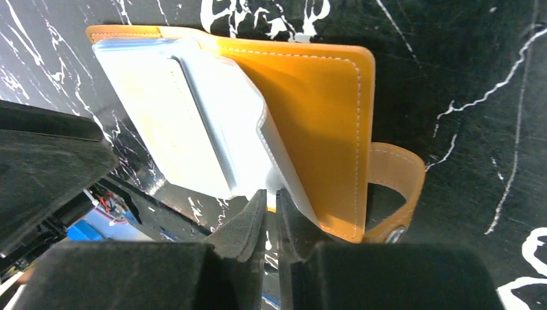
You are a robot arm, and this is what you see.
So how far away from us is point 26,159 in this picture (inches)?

Estimated at 3.7 in.

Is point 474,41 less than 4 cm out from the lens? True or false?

False

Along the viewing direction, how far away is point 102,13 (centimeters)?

The camera is 14.5 cm from point 102,13.

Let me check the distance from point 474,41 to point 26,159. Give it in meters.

It's about 0.142 m.

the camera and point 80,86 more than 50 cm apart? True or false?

False

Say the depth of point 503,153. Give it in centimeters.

Maybe 8.6 cm.

